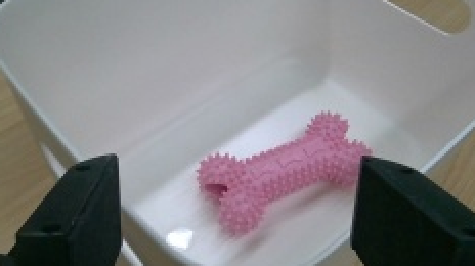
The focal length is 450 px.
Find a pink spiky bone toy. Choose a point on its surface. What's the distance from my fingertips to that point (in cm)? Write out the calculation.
Where the fingertips would meet: at (232, 193), depth ≈ 11.4 cm
Pink spiky bone toy: at (250, 181), depth ≈ 28.4 cm
Ahead = object depth - fingertip depth = 28.4 - 11.4 = 17.0 cm
Right of the fingertips ≈ 2.6 cm
Down from the fingertips ≈ 0.3 cm
Total distance = √(ahead² + right² + down²) = √(17.0² + 2.6² + 0.3²) = 17.2 cm
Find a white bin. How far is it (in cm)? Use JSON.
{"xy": [175, 52], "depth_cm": 30.7}
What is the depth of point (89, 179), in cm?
8.9
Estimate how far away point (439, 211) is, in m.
0.077
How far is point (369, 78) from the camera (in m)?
0.350
